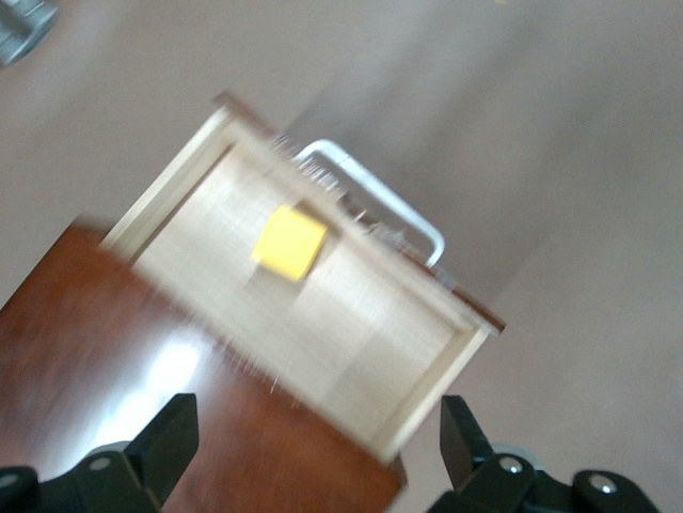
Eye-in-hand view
Prompt: Any idea how far the block at pixel (290, 244) is from the box at pixel (128, 373)? Roughly is fine.
Response: The block at pixel (290, 244) and the box at pixel (128, 373) are 18 centimetres apart.

Prompt: Does the block at pixel (290, 244) lie farther from the camera than the box at pixel (128, 373)? Return a boolean.
Response: True

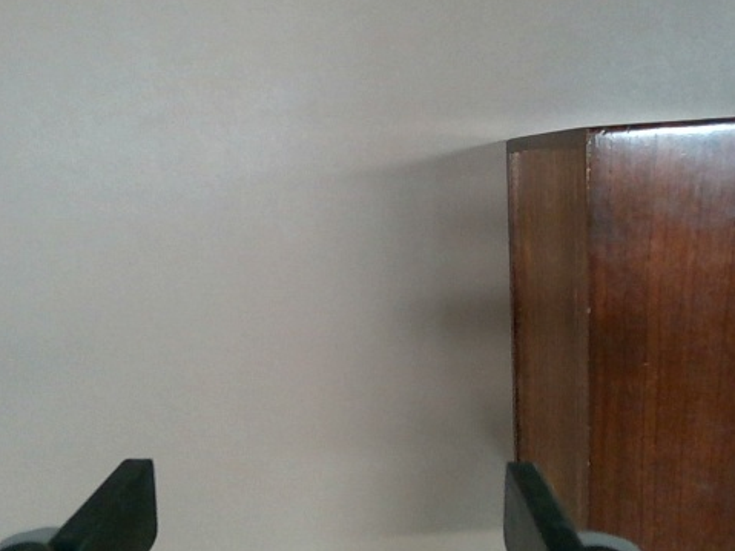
Prompt: Any idea how far the box at pixel (683, 355) is from the point at (643, 542)? Roughly is fine.
Response: The box at pixel (683, 355) and the point at (643, 542) are 13 centimetres apart.

Prompt: Does the point at (204, 280) lie farther from the camera than the box at pixel (683, 355)? Return a boolean.
Response: True

